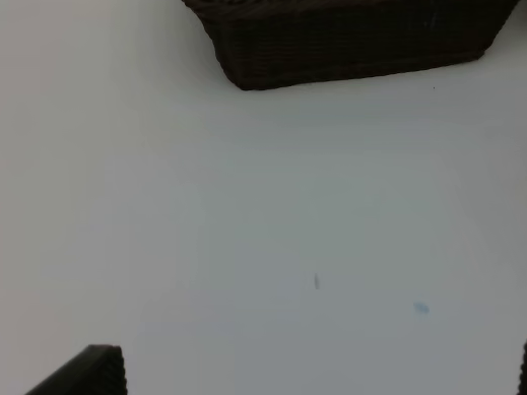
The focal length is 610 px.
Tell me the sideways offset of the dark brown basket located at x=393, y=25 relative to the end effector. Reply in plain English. Lining my fingers up with the dark brown basket located at x=393, y=25 takes a sideways move of 6.8 centimeters right.
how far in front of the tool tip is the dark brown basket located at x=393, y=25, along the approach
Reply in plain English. The approach-axis offset between the TCP and the dark brown basket located at x=393, y=25 is 39.8 centimeters.
